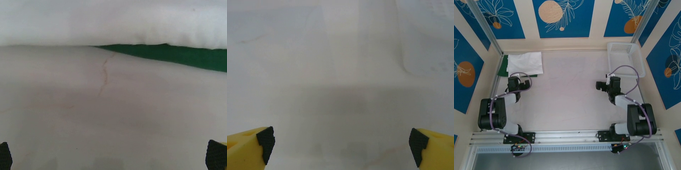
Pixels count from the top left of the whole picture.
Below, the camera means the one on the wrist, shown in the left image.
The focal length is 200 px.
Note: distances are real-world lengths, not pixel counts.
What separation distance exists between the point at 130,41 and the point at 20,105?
0.10 m

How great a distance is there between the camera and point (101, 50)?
176mm

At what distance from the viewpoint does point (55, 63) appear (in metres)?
0.17

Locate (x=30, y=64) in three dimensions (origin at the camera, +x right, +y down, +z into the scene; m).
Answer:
(-0.072, -0.018, 0.167)

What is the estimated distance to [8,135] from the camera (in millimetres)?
144

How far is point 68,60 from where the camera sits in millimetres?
171

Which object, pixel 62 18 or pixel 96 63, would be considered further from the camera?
pixel 96 63

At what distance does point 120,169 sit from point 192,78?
0.309ft

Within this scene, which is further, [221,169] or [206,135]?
[206,135]

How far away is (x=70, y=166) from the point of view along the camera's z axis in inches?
5.40

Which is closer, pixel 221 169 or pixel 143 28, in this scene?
pixel 221 169

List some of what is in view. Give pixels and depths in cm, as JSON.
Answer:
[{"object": "white t-shirt", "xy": [118, 4], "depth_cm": 14.0}, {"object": "green t-shirt", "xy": [194, 54], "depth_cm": 16.1}]

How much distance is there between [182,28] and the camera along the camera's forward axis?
0.451 feet

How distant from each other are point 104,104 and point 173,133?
2.20 inches

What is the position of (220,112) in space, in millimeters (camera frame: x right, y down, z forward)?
(83, 21, 159)

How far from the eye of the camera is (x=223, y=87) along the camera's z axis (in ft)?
0.55

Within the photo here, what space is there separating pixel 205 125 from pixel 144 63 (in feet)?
0.22

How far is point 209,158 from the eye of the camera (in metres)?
0.10
